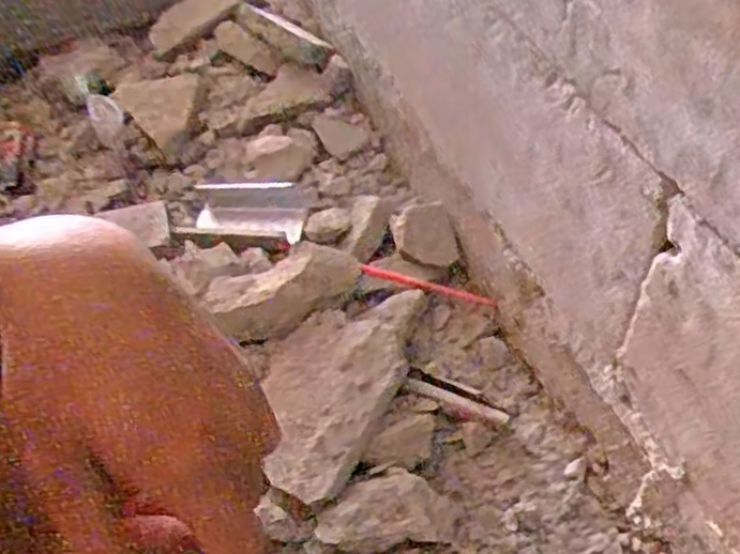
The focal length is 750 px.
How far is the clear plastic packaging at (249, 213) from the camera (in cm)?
90.8
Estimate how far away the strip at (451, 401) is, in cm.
76.3
